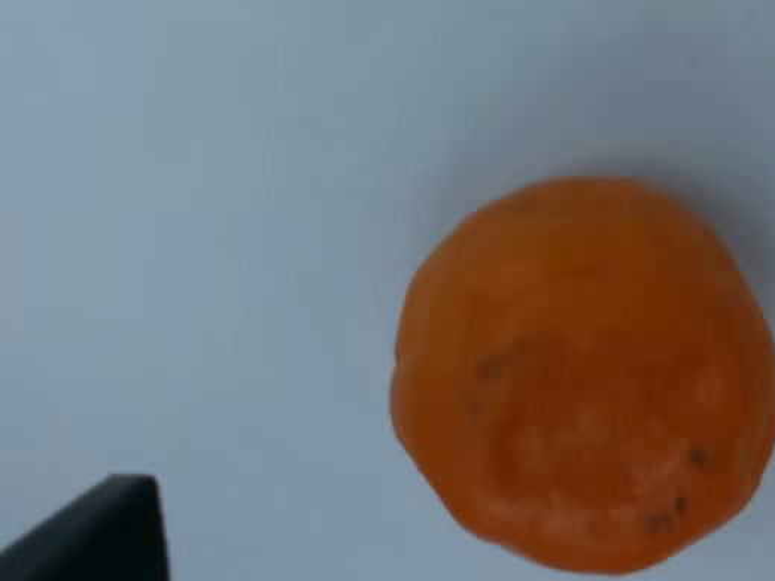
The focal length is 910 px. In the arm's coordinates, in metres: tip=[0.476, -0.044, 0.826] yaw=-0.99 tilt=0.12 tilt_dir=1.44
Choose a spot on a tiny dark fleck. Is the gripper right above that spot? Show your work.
Tiny dark fleck: at (701, 461)
Going straight down, the gripper lands at: (508, 382)
Gap right in the picture ≈ 0.035 m
Gap up in the picture ≈ -0.014 m
Picture right, in the arm's axes = (cos(yaw), sin(yaw)) = (cos(-0.99), sin(-0.99)) = (0.549, -0.836)
Picture up, in the arm's axes = (-sin(yaw), cos(yaw)) = (0.836, 0.549)
Move = gap right * picture right + gap up * picture up = 0.035 * (0.549, -0.836) + (-0.014) * (0.836, 0.549) = (0.008, -0.037) m
New position = tip + move = (0.476, -0.044) + (0.008, -0.037) = (0.484, -0.081) m
Length of the move = sqrt(0.008^2 + (-0.037)^2) = 0.038 m
Lined up (within 0.02 m)? 0.038 >= 0.02, so no
